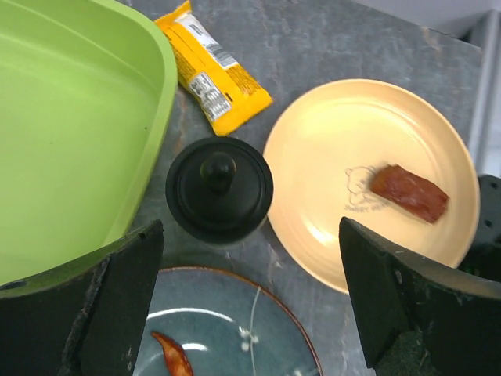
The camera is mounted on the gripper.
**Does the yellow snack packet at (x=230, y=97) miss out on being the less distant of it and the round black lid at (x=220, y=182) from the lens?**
yes

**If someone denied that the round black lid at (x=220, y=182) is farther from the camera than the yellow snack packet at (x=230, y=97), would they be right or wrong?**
right

